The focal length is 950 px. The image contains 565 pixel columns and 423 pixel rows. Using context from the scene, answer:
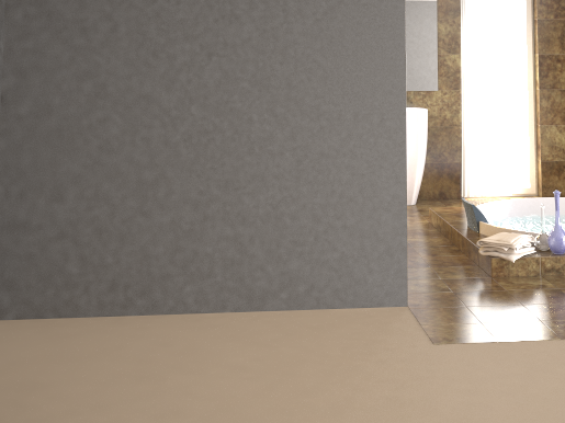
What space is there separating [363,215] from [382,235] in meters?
0.16

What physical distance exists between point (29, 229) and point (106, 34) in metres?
1.16

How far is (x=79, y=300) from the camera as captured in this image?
18.9ft

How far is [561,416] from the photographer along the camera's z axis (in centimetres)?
419

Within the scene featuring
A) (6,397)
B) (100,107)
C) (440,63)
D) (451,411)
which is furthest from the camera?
(440,63)

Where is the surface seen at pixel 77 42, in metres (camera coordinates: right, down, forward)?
(-1.19, -0.95, 5.52)

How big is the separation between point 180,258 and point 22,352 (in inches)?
38.8

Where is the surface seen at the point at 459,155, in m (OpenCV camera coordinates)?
(1.76, -0.53, 9.62)

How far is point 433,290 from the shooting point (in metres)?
6.20

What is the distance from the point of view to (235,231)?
574 centimetres

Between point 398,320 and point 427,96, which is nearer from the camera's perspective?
point 398,320

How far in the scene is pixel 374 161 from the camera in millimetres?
5722

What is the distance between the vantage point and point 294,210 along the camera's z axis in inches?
226

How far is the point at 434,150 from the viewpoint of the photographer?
31.5ft

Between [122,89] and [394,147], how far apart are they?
1623mm

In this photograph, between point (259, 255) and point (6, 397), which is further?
point (259, 255)

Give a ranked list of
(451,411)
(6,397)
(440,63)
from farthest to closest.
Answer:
(440,63)
(6,397)
(451,411)

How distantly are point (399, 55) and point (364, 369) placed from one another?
71.8 inches

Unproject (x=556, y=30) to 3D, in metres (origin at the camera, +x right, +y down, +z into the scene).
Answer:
(2.80, -1.77, 9.48)

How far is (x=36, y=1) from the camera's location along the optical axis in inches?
215

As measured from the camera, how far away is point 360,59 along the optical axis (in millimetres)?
5618

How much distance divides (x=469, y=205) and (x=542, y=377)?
9.24ft

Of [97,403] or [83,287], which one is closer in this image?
[97,403]
